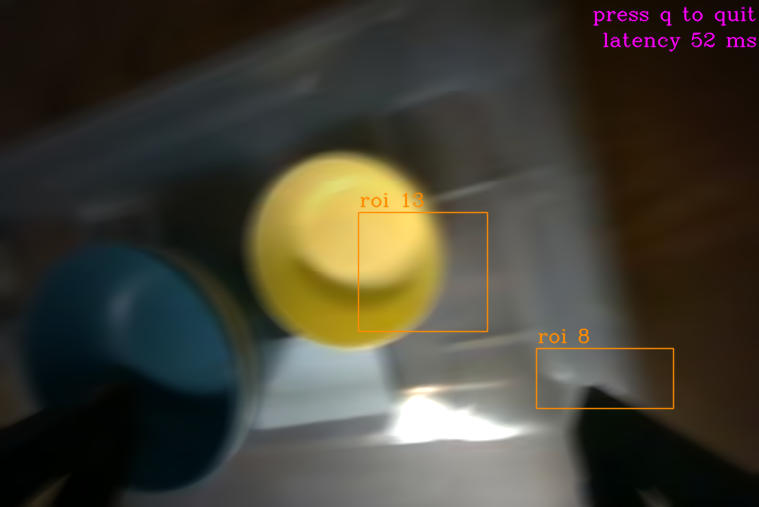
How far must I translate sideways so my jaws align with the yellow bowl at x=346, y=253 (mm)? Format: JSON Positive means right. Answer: {"right_mm": -4}
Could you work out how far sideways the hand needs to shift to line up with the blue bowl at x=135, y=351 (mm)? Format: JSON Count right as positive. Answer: {"right_mm": -174}
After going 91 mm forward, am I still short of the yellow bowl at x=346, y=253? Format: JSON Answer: {"estimate": true}
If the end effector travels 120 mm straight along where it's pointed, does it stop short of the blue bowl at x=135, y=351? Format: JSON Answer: {"estimate": true}
